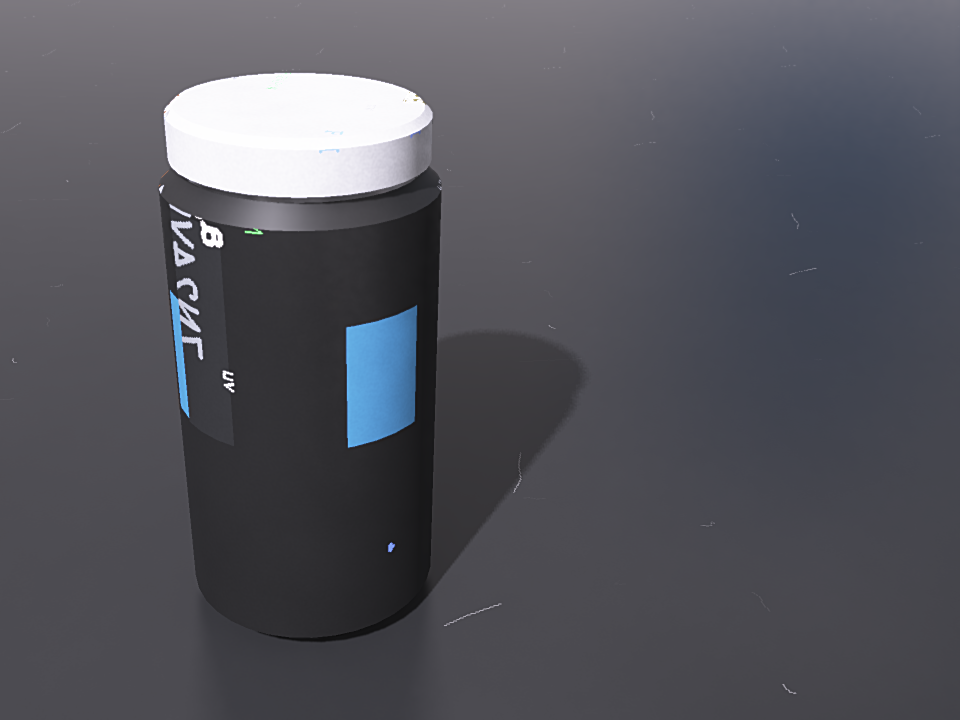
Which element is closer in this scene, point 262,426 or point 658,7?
point 262,426

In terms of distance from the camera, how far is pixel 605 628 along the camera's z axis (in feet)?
1.047

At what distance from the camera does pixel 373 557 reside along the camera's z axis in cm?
29.6

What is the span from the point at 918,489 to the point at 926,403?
69 mm

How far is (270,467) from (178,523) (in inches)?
3.72

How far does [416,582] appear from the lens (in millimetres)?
317

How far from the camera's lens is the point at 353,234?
25.0 cm

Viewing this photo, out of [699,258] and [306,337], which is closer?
[306,337]

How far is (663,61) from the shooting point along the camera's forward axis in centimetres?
100.8

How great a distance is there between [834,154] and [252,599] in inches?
23.55

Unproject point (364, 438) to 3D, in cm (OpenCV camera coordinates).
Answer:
(-2.9, 2.0, 27.7)

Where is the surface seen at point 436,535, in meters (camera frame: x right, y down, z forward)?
(-0.014, 0.057, 0.355)

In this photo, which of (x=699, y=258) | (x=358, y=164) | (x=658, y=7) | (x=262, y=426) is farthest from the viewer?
(x=658, y=7)

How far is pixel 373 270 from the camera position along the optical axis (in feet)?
0.844

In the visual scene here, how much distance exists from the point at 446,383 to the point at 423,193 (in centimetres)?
18.6

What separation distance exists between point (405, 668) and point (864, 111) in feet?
2.367

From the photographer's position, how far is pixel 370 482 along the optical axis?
0.933 feet

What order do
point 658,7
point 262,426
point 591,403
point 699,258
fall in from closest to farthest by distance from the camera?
point 262,426, point 591,403, point 699,258, point 658,7

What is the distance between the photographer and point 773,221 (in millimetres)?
636

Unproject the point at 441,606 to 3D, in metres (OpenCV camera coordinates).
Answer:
(-0.011, 0.073, 0.324)

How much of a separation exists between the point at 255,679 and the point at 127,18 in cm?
93.0

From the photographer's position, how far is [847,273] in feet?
1.871

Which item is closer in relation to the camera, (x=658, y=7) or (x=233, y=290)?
(x=233, y=290)
